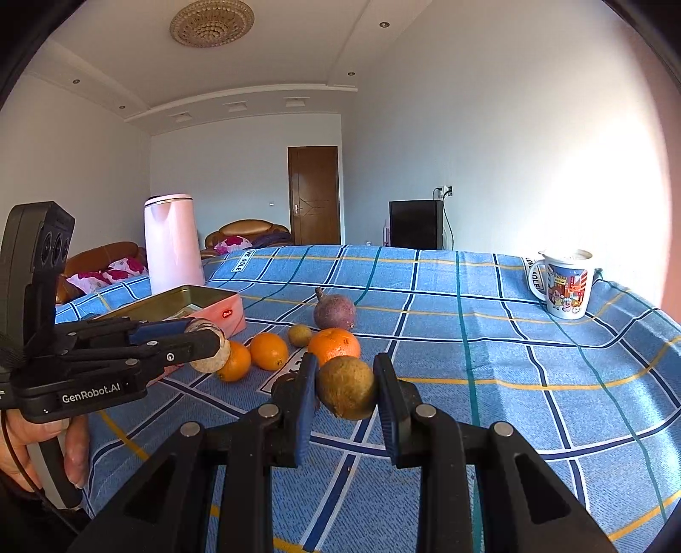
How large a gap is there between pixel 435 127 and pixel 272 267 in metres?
1.799

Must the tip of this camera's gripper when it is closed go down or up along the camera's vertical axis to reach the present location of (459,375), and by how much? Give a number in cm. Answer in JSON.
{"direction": "down", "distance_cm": 3.6}

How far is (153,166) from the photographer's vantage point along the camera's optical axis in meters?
3.293

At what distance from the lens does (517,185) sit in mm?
1033

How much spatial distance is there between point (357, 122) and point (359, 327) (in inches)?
151.47

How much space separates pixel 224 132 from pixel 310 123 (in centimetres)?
150.3

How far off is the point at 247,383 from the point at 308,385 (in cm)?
14.9

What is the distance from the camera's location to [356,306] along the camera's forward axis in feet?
1.250

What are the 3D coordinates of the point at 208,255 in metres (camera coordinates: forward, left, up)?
(3.247, 1.872, 0.524)

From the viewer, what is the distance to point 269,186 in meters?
4.060

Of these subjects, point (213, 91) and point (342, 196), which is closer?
point (213, 91)

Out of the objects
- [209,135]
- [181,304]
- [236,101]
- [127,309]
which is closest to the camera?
[127,309]

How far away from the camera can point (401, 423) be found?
0.072 m

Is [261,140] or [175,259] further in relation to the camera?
[261,140]

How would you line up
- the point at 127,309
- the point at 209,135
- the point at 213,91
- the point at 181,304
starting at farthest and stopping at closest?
the point at 209,135 → the point at 213,91 → the point at 181,304 → the point at 127,309

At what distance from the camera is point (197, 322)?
6.63 inches

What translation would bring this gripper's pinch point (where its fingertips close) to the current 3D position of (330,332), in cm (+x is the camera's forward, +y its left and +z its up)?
(10.5, 1.3, 0.1)

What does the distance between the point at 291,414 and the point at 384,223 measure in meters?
2.930

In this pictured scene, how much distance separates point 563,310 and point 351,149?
13.400 feet

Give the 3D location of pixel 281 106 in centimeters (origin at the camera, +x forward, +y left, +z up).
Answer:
(338.2, 101.8, 305.7)

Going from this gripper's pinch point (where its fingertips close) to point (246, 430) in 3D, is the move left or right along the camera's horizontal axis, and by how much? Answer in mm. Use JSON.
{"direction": "left", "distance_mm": 30}

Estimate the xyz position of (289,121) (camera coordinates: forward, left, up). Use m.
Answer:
(3.770, 0.944, 2.991)

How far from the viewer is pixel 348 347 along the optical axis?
0.222 meters

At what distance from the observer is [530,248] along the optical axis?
1.040 m

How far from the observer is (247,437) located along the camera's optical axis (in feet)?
0.205

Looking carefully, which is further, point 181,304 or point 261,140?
point 261,140

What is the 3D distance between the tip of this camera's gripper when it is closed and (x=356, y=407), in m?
0.037
